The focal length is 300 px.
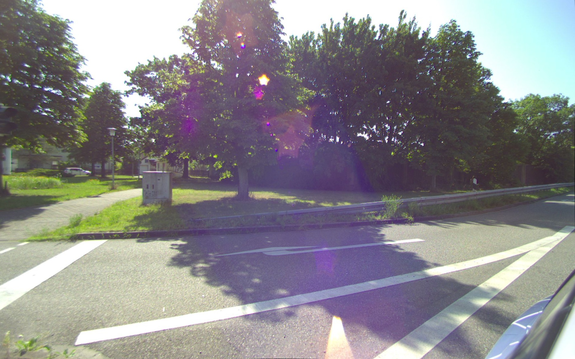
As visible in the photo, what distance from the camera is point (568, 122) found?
3284 cm

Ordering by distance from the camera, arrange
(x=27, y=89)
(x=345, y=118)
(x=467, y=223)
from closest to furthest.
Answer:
(x=467, y=223) < (x=27, y=89) < (x=345, y=118)

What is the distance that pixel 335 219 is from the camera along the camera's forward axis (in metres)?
9.10

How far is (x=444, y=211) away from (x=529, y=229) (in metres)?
3.01

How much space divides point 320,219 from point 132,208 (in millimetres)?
6562

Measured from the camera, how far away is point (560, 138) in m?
33.8

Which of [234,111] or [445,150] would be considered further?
[445,150]

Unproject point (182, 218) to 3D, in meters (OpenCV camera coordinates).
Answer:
(-2.97, 1.21, 8.72)

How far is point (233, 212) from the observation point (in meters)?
9.68

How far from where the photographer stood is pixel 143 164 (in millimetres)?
67044

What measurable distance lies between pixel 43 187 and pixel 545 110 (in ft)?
154

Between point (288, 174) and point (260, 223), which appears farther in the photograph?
point (288, 174)

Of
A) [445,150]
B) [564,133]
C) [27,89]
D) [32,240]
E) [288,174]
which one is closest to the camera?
[32,240]

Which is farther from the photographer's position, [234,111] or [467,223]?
[234,111]

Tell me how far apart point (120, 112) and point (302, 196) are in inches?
1264

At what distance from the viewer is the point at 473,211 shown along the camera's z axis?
11.8 metres

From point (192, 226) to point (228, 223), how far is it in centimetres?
93

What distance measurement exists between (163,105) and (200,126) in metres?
1.86

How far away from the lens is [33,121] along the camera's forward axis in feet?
44.3

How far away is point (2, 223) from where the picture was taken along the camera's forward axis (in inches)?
338

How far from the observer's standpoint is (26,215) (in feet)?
31.8

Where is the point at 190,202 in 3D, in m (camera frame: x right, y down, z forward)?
(-3.93, 1.06, 12.57)

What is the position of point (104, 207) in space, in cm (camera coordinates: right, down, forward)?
(-671, 114, 1117)
